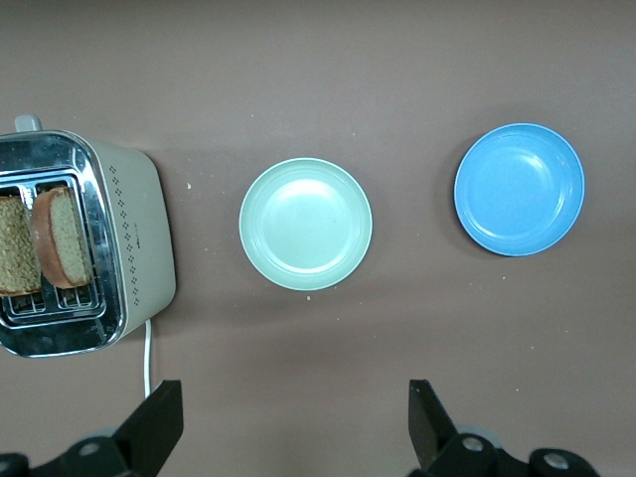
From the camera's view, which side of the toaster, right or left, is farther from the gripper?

left

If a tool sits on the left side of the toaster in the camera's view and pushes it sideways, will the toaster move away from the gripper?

no

